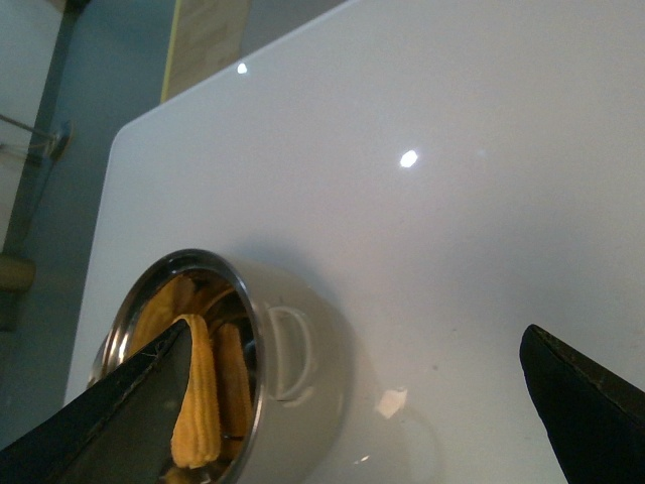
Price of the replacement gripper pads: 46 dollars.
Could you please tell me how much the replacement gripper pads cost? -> The replacement gripper pads cost 46 dollars.
How far should the fingers shift up or down, in the wrist frame, to be in line with the pot @ column 241, row 373? -> 10.0 in down
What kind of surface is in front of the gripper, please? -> A glossy white tabletop.
You're trying to reach the pot @ column 241, row 373. Move left or right? -> left
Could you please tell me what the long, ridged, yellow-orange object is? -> It looks like a toy ear of corn.
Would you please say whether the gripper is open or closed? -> It is open.
What move in the gripper's own frame would carry the fingertips to the spot @ column 197, row 403? -> 4.9 in left / 9.4 in down / 6.7 in forward
